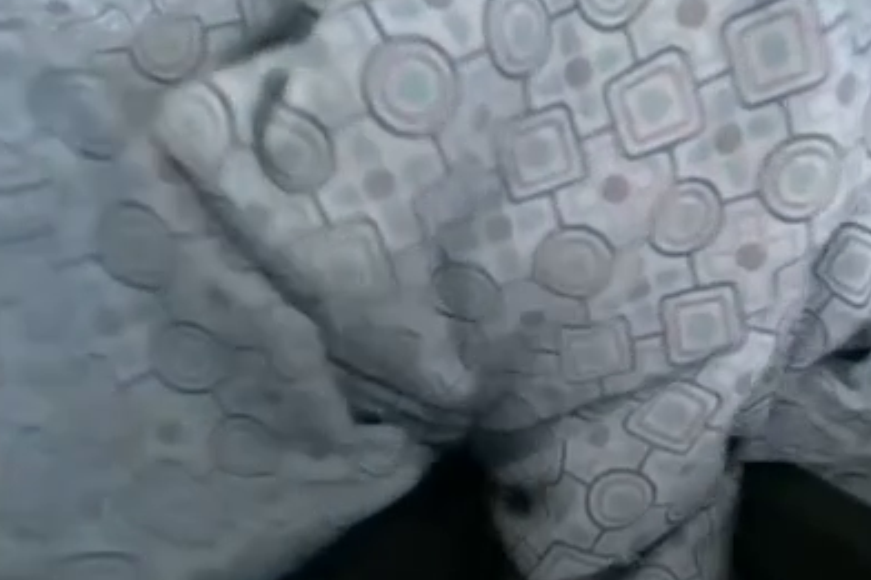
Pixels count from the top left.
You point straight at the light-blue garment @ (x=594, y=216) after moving 0.4 cm left and 4.4 cm up.
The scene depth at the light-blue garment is 7.7 cm.
